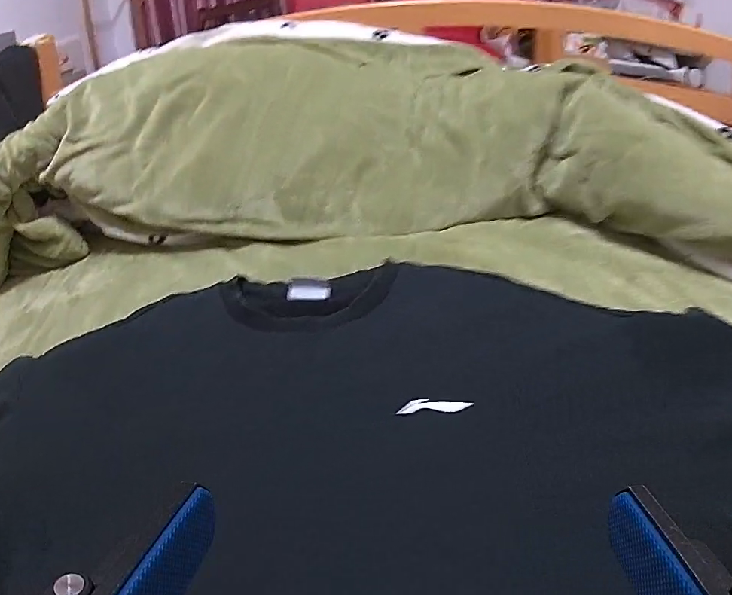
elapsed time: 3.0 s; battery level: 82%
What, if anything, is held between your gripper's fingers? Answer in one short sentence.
Nothing is gripped between the fingers.

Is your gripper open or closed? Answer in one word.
Open

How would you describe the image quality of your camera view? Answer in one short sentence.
The view is evenly lit but a little soft and grainy.

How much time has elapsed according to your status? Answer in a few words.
3.0 seconds

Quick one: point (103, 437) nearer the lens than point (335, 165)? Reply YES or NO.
YES.

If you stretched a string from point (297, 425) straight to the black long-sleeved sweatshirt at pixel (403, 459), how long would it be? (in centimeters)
7.8 centimeters.

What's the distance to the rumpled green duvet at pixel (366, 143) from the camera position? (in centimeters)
55.1 centimeters.

